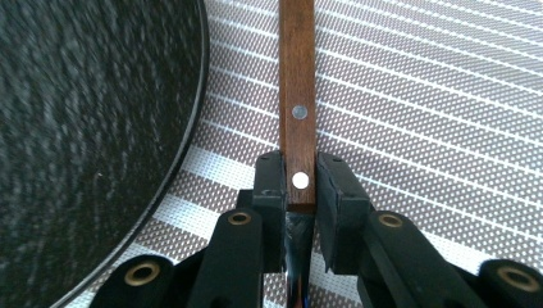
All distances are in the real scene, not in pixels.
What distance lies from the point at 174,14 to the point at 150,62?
0.02 meters

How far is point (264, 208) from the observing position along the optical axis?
7.0 cm

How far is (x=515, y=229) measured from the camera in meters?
0.11

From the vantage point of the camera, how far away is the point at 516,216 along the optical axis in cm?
11.0

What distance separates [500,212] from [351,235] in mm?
81

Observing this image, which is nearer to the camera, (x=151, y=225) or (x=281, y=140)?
(x=281, y=140)

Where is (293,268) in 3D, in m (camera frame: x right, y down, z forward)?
(0.007, 0.036, 0.087)

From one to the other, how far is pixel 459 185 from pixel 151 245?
12.9 centimetres

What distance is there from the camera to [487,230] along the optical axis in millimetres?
109

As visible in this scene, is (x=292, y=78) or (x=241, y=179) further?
(x=241, y=179)

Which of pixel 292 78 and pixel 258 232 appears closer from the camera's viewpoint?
pixel 258 232

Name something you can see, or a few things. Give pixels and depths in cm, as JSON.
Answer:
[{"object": "dark round dish", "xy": [82, 128], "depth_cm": 11.9}, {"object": "wooden handle", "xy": [297, 84], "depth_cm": 9.2}, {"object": "striped mat", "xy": [437, 128], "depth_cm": 12.1}]

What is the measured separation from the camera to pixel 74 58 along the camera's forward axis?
12.8cm

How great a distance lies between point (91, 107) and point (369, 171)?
124 millimetres

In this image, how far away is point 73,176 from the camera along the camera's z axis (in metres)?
0.11

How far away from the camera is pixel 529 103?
0.399 ft

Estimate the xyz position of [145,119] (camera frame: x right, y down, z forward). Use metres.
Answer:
(-0.051, -0.014, 0.113)

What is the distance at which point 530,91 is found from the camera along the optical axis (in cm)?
12.3
